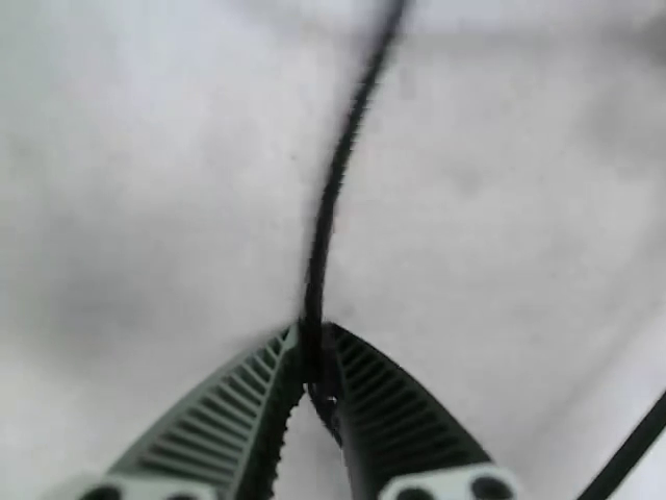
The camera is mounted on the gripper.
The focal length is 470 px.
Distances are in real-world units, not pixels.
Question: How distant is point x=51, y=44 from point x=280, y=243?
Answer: It's about 2.6 in.

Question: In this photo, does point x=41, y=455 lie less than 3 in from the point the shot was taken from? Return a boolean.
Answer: false

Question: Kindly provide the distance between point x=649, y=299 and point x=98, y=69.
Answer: Best guess: 5.7 in.

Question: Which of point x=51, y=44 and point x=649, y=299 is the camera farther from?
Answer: Point x=649, y=299, it's more distant.

